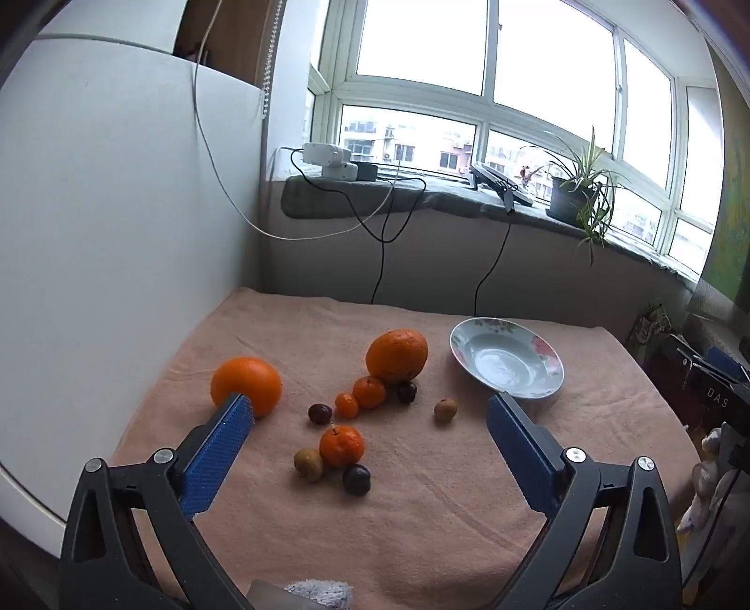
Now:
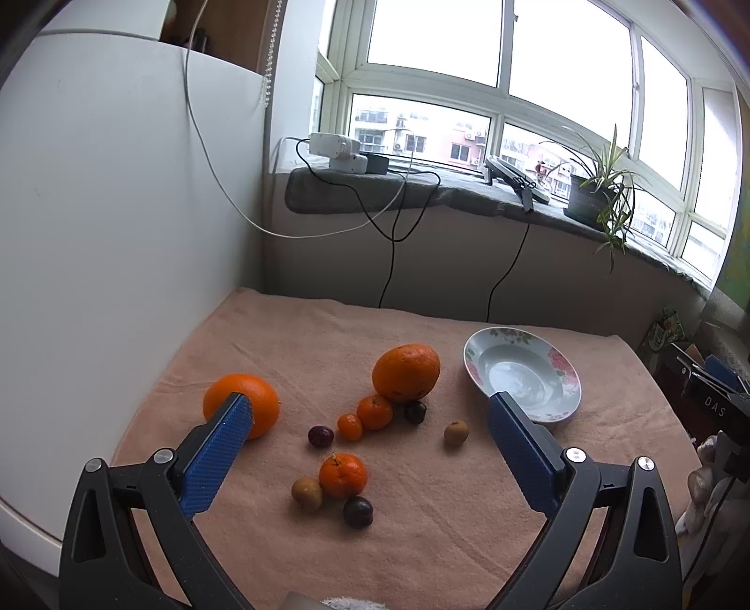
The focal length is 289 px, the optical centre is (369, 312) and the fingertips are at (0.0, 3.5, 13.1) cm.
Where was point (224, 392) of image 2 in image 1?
[231, 373]
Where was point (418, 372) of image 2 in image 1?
[407, 352]
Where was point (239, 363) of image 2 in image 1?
[242, 353]
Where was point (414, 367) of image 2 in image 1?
[404, 347]
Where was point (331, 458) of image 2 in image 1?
[330, 429]
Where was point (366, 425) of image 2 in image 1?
[361, 404]
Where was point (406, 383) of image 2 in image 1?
[396, 362]
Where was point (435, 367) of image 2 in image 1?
[423, 348]
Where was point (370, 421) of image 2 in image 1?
[365, 400]
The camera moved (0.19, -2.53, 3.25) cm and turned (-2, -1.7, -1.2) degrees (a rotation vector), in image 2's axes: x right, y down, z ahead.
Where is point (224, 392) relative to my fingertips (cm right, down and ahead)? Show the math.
In image 1: (231, 373)
Lens distortion: too large to triangulate
Depth ≈ 22.9 cm
Right of the camera ≈ -13.1 cm
Down from the camera ≈ 7.1 cm
Offset = (right, down, depth) - fingertips = (-13.1, 7.1, 22.9) - (0.0, 3.5, 13.1) = (-13.1, 3.6, 9.8) cm
Would the fingertips close on that exact spot? no
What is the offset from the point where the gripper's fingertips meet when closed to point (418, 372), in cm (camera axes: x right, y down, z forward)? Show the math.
In image 1: (407, 352)
Lens distortion: small
With the camera's turn undone = (407, 352) rotated by (2, 1.7, 1.2) degrees = (415, 343)
Disparity in y = 343 - 372 = -29 px
Pixels from centre = 343 - 312 = 31 px
Depth = (focal length * move down - pixels from centre * move ahead) / disparity = (289 * (-2.53) - 31 * 3.25) / (-29) = (-731.17 - 100.75) / (-29) = -831.92 / (-29) = 28.7 cm
Right of the camera ≈ 5.0 cm
Down from the camera ≈ 6.1 cm
Offset = (right, down, depth) - fingertips = (5.0, 6.1, 28.7) - (0.0, 3.5, 13.1) = (5.0, 2.6, 15.6) cm
Would the fingertips close on that exact spot? no
